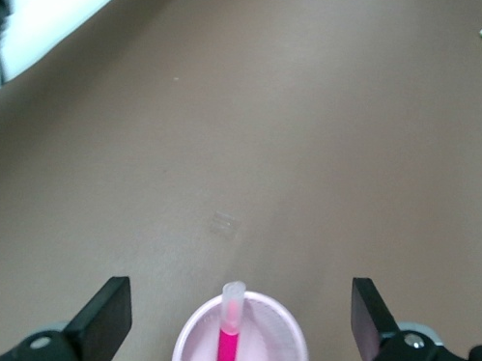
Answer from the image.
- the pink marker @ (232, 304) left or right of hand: Left.
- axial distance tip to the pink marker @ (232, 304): 82 mm.
